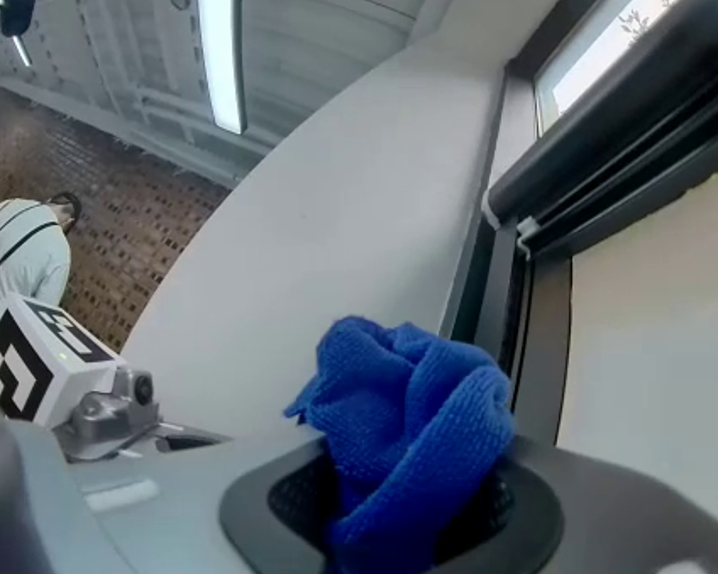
**From this vantage point, how far off is point 227,256?**
24.8cm

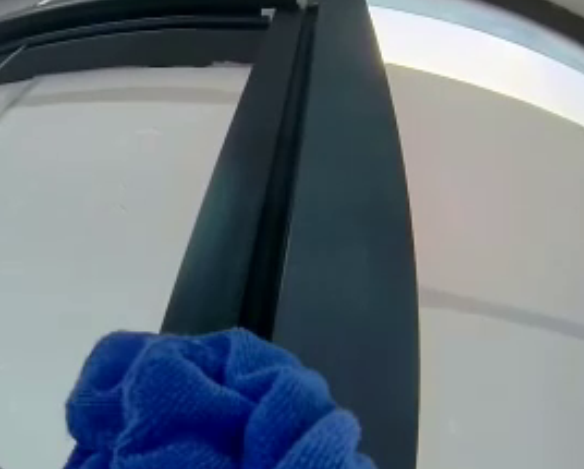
**From this vantage point, how far off is point 18,260?**
23.5cm

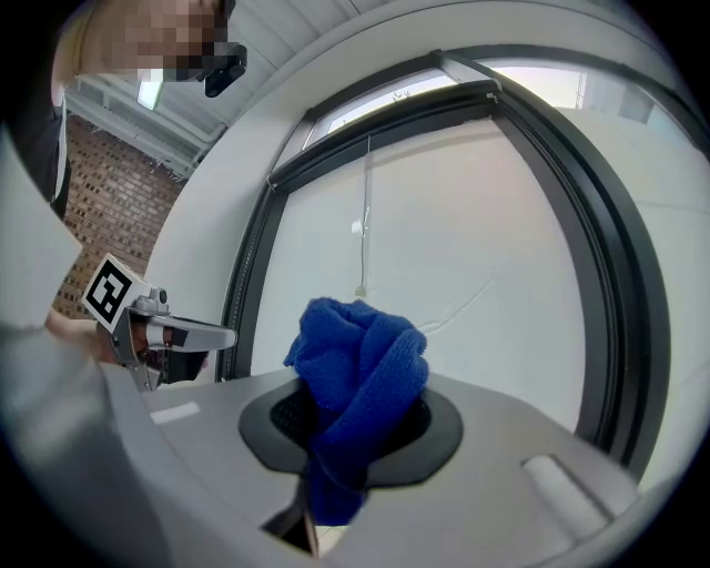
**From this vantage point, how far off is point 332,269?**
40.6cm

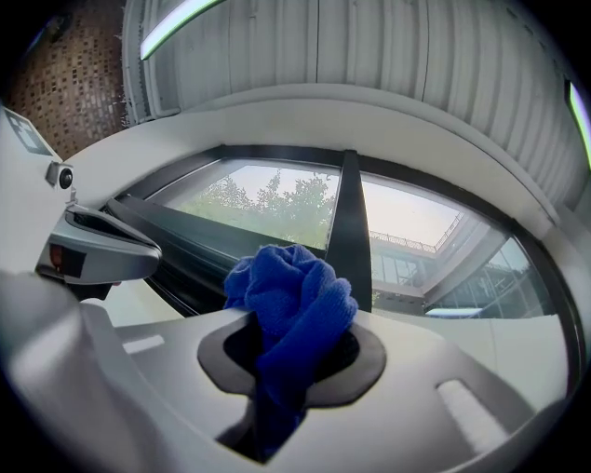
**From this vantage point, how far off is point 231,288?**
9.5cm

